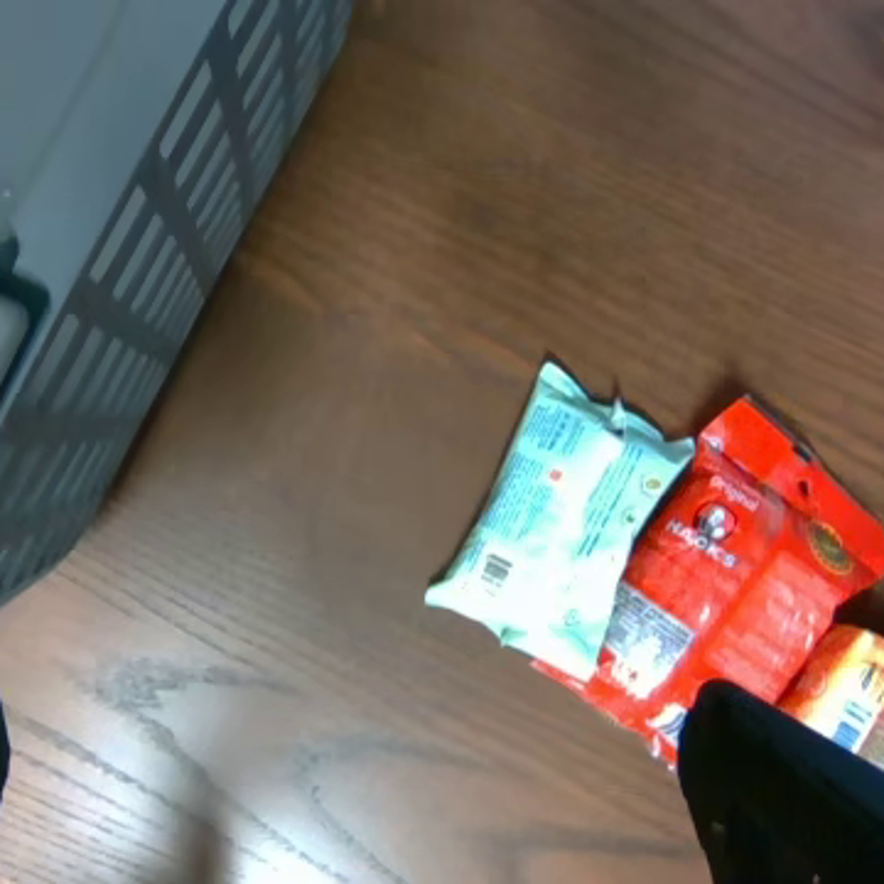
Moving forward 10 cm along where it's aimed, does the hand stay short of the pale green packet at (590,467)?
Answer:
Yes
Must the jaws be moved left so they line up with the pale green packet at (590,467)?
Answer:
No
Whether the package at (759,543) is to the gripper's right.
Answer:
Yes
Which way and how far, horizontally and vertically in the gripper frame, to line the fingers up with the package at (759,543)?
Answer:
19.5 cm right, then 13.1 cm down
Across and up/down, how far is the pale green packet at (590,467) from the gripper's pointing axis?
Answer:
12.0 cm right, then 10.5 cm down
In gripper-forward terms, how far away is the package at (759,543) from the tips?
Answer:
Approx. 23.8 cm
